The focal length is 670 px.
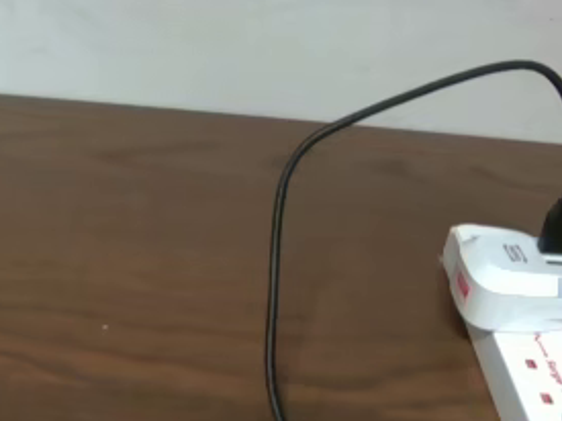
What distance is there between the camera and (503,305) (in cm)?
33.3

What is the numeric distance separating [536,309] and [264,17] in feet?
1.16

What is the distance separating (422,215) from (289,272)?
0.413ft

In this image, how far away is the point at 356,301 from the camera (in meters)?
0.39

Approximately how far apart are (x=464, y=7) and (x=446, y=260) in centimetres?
27.8

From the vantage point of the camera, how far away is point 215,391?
1.041 ft

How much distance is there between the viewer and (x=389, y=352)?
1.161ft

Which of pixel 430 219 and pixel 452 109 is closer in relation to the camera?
pixel 430 219

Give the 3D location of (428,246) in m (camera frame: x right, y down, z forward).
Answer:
(0.097, 0.024, 0.448)

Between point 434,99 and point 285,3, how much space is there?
0.16 m

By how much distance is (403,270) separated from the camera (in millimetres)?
419

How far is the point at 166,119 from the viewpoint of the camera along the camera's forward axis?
0.59 metres

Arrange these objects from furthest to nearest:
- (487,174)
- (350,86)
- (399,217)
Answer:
(350,86) > (487,174) > (399,217)

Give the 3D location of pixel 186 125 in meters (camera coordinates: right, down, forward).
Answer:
(-0.084, -0.075, 0.584)

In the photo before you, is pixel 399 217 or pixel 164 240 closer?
pixel 164 240

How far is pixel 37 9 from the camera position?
568 mm

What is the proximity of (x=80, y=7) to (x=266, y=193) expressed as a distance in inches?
9.62

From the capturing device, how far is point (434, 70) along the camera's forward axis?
0.60 metres

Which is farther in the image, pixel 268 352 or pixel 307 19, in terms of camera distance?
pixel 307 19

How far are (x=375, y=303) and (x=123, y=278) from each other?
0.484 feet

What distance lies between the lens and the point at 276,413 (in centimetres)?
30.7

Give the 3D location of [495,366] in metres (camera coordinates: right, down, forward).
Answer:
(0.105, 0.077, 0.332)

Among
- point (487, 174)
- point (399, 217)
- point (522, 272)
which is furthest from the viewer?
point (487, 174)
